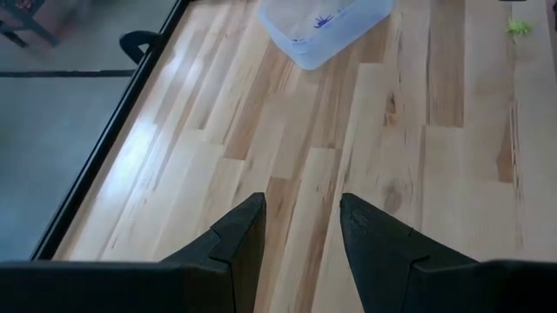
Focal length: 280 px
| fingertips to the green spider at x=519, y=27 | 430 mm |
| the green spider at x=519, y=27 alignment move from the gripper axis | right 295 mm, then up 92 mm |
